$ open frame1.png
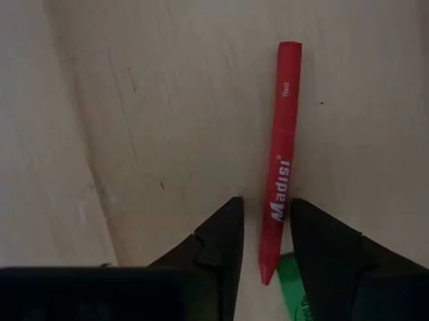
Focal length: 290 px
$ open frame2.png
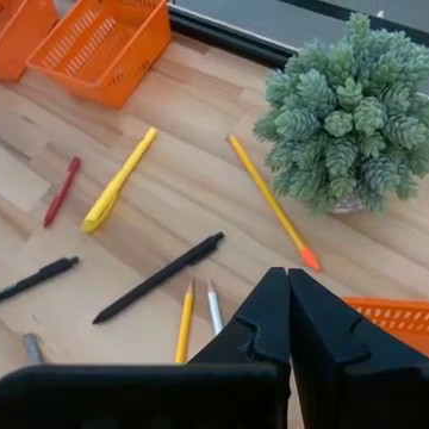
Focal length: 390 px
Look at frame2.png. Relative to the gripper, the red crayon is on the left.
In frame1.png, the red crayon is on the right.
